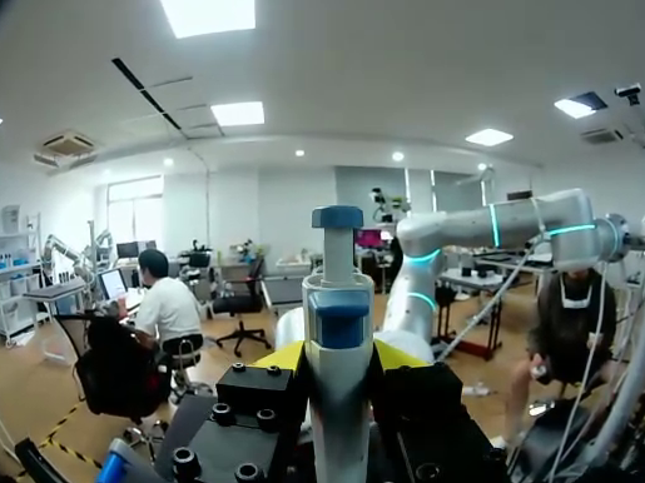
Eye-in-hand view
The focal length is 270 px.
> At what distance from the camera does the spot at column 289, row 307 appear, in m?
About 1.750 meters.
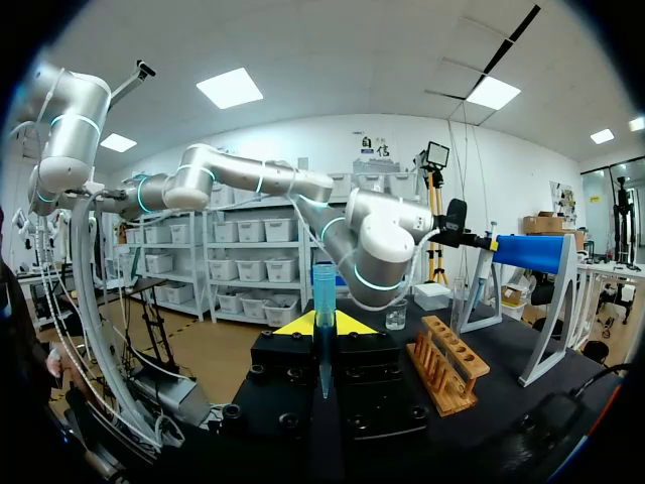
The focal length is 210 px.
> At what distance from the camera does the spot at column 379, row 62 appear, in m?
About 1.497 meters.
